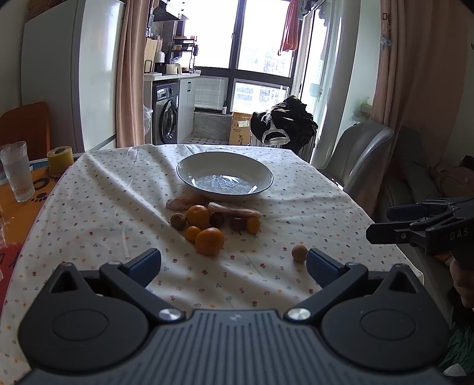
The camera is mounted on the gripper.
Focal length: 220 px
How far off is the large orange seen at (209, 241) from whoever took this picture in centimeters? Roughly is fine. Tell me briefly.
About 30 centimetres from the camera.
The white plate — depth in centimeters? Roughly is fine. Tell me briefly.
It's roughly 51 centimetres from the lens.
Quick one: is the large orange seen at (209, 241) under 3 centimetres wide? Answer yes or no.
No
Tell me the distance from the camera to the yellow tape roll. Use centimeters. Roughly is fine. Tell me briefly.
That's 44 centimetres.
